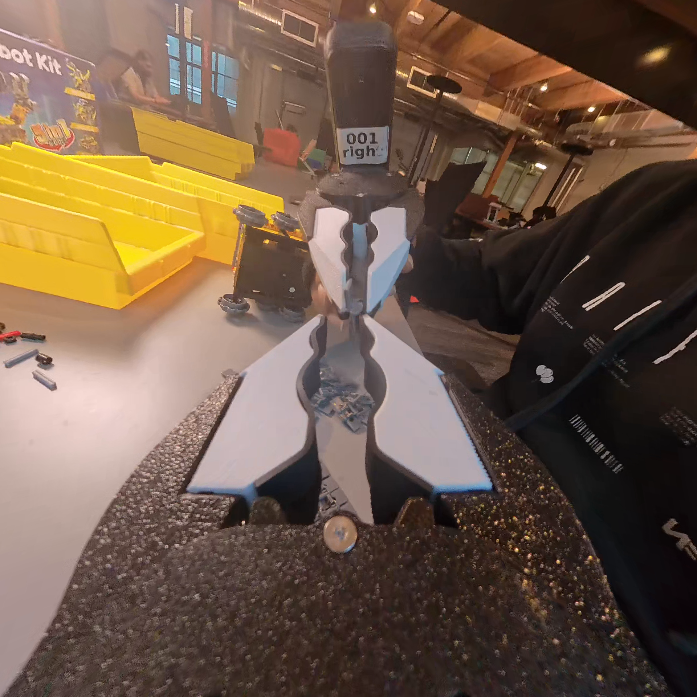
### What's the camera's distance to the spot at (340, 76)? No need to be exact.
19 centimetres

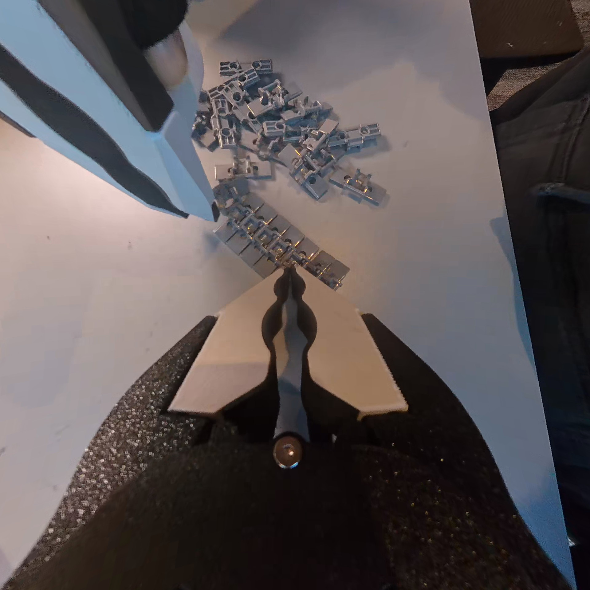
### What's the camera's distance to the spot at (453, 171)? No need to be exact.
17 centimetres

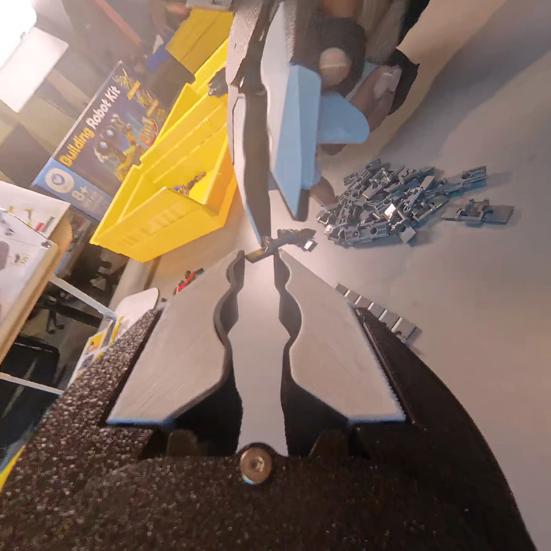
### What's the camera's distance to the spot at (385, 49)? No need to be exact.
20 centimetres

